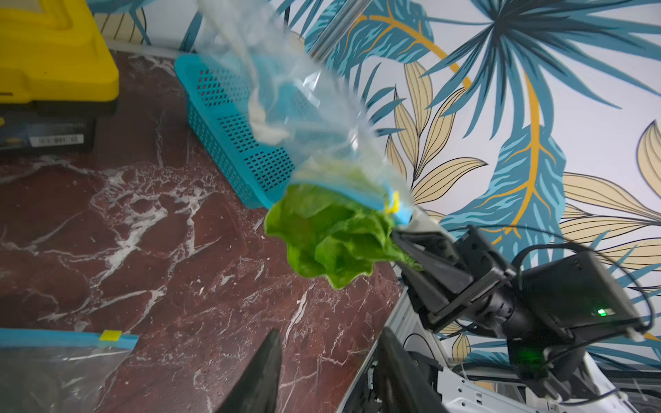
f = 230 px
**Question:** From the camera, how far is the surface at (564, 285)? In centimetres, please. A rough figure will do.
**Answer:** 22 centimetres

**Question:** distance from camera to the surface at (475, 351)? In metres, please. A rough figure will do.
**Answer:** 0.70 metres

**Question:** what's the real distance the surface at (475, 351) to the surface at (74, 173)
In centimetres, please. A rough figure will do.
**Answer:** 98 centimetres

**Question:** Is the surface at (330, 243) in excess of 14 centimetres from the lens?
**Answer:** yes

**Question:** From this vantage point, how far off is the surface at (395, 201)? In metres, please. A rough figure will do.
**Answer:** 0.17 metres

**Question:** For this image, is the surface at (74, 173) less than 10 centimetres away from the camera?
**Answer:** no

